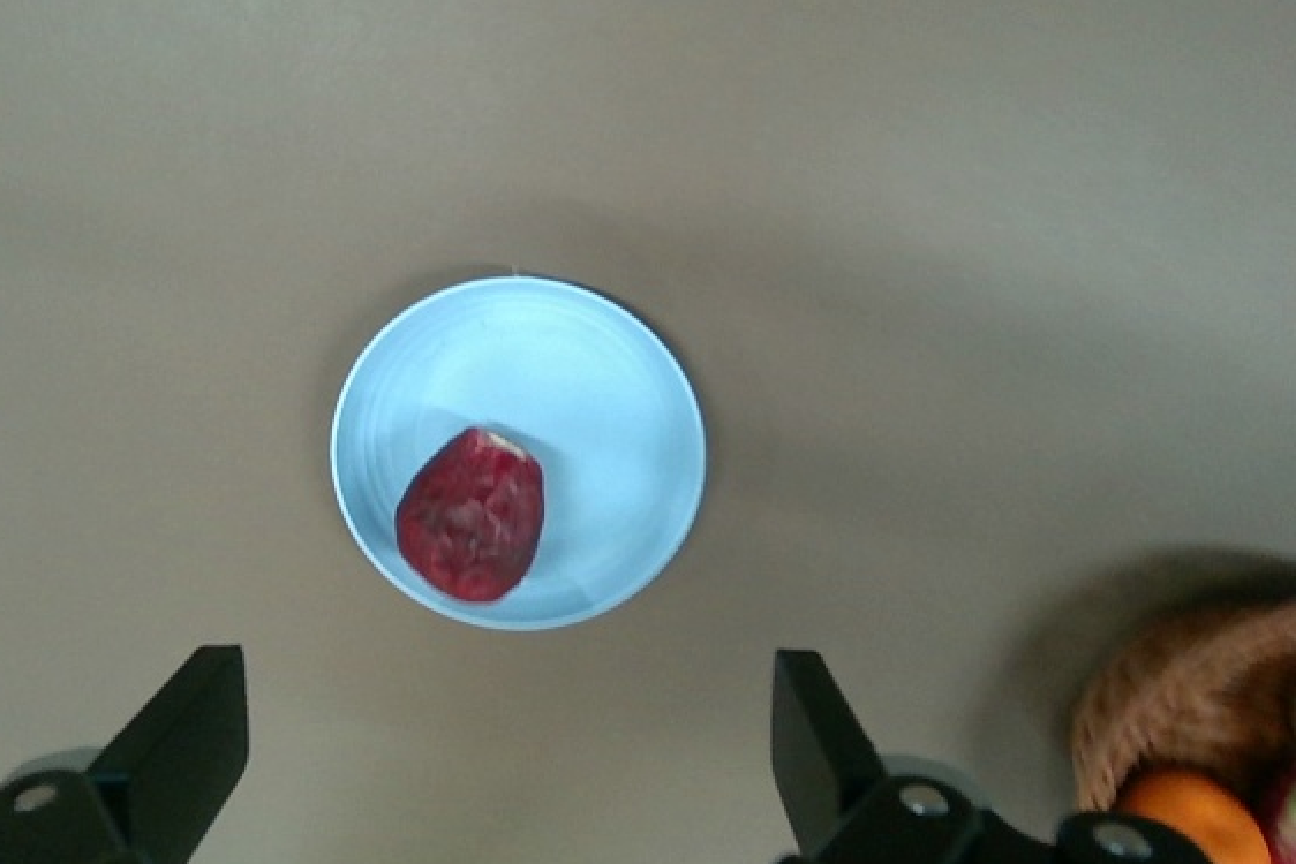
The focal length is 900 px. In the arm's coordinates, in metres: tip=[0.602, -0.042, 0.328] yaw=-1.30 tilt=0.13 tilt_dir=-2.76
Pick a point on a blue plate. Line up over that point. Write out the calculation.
Blue plate: at (536, 360)
Where the gripper would land: (537, 350)
Offset right in the image ~ -0.001 m
Offset up in the image ~ -0.006 m
Image right, in the arm's axes = (cos(yaw), sin(yaw)) = (cos(-1.30), sin(-1.30)) = (0.267, -0.964)
Image up, in the arm's axes = (-sin(yaw), cos(yaw)) = (0.964, 0.267)
Move = offset right * image right + offset up * image up = -0.001 * (0.267, -0.964) + (-0.006) * (0.964, 0.267) = (-0.006, -0.001) m
New position = tip + move = (0.602, -0.042) + (-0.006, -0.001) = (0.596, -0.043) m
Length of the move = sqrt((-0.006)**2 + (-0.001)**2) = 0.006 m
Lined up already (within 0.02 m)? 0.006 < 0.02, so yes
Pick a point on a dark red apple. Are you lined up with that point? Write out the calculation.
Dark red apple: at (469, 517)
Where the gripper would land: (537, 350)
Offset right in the image ~ -0.035 m
Offset up in the image ~ -0.072 m
Image right, in the arm's axes = (cos(yaw), sin(yaw)) = (cos(-1.30), sin(-1.30)) = (0.267, -0.964)
Image up, in the arm's axes = (-sin(yaw), cos(yaw)) = (0.964, 0.267)
Move = offset right * image right + offset up * image up = -0.035 * (0.267, -0.964) + (-0.072) * (0.964, 0.267) = (-0.079, 0.015) m
New position = tip + move = (0.602, -0.042) + (-0.079, 0.015) = (0.523, -0.027) m
Length of the move = sqrt((-0.079)**2 + 0.015**2) = 0.080 m
Lined up (within 0.02 m)? 0.080 >= 0.02, so no
